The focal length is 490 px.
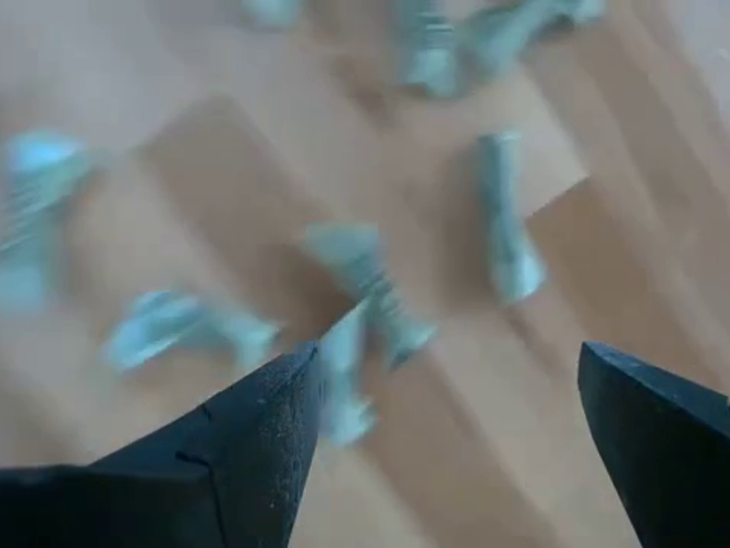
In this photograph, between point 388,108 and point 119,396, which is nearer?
point 388,108

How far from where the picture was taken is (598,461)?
0.188 m

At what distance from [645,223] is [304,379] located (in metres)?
0.148

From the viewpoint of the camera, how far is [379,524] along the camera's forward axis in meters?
0.197

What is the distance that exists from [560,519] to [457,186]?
0.140m

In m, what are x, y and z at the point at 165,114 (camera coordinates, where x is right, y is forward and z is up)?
(-0.071, 0.183, 0.057)

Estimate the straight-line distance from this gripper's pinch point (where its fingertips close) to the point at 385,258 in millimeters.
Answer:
81

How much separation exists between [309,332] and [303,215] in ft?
0.144

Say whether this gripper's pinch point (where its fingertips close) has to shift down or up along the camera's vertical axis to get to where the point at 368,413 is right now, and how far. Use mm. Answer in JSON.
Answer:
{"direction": "down", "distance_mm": 35}

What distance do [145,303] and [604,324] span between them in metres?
0.169

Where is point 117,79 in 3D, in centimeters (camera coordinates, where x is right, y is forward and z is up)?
(-8.7, 18.3, 6.9)

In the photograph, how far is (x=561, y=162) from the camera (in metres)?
0.175

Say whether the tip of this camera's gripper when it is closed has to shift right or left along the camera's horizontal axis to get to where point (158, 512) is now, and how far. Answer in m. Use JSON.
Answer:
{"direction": "left", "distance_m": 0.041}

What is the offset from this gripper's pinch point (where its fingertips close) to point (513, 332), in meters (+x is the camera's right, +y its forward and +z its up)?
(0.036, 0.076, -0.003)

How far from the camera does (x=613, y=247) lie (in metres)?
0.177

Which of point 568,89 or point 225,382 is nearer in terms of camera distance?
point 568,89

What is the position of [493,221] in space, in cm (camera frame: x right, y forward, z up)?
(4.7, 17.6, 1.9)

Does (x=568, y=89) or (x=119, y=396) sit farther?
(x=119, y=396)

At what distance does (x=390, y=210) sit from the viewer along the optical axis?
0.595 ft

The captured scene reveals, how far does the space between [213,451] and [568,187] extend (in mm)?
156

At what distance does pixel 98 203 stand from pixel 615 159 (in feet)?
0.625

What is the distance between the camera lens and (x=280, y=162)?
0.182 m

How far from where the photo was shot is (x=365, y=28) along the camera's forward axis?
6.86 inches

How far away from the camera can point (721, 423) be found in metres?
0.063

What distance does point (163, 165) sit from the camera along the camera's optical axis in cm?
18.6
